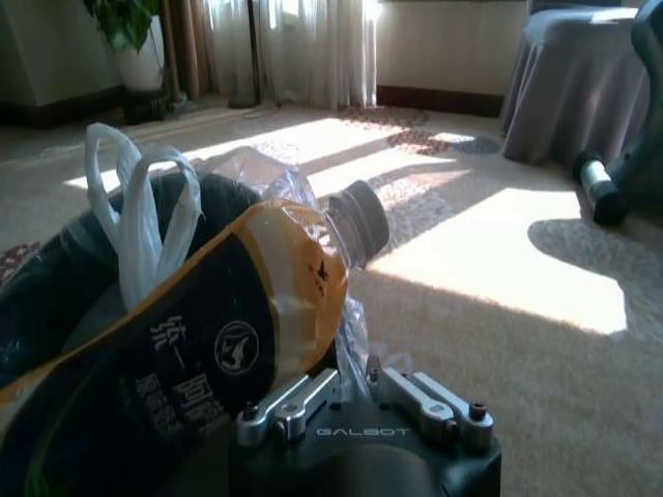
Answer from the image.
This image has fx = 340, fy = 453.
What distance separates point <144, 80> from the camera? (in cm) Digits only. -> 192.6
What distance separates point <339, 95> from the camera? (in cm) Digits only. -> 212.8
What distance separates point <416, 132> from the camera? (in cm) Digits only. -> 178.1
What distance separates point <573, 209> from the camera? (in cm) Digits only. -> 113.8
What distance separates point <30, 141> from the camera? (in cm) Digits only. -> 179.4
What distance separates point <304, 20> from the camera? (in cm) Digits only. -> 211.6
